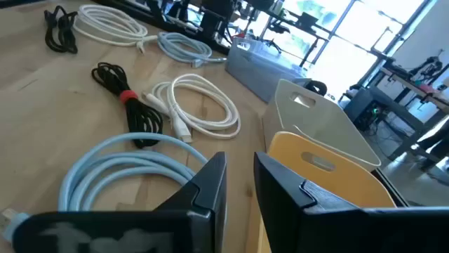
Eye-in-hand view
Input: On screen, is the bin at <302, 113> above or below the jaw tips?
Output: Above.
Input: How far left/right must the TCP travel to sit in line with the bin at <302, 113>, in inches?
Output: Right by 5.9 inches.
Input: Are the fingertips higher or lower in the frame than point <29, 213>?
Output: Higher.
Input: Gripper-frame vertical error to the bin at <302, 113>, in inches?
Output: Down by 3.4 inches.
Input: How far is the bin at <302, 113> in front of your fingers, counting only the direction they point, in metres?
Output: 0.351 metres.
